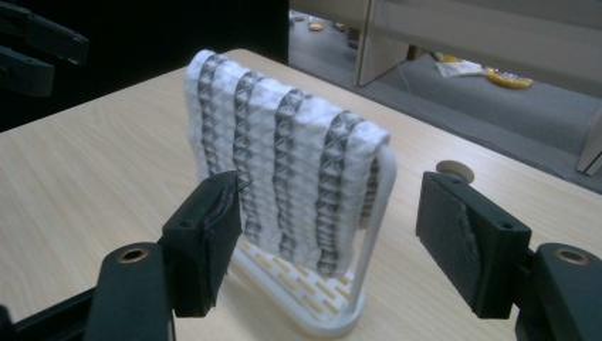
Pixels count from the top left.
Checking the surface at [334, 195] against the surface at [489, 56], the one with less depth is the surface at [334, 195].
Looking through the camera, the surface at [450, 97] is about 70.9 inches away.
The estimated depth of the surface at [220, 317] from the camera is 10.8 inches.
In the real scene, the surface at [220, 317] and the surface at [290, 310] are separated by 2.6 inches, point to point.
The estimated depth of the surface at [290, 310] from the camera is 10.2 inches.
Depth comparison of the surface at [205, 101] and the surface at [518, 67]: the farther is the surface at [518, 67].
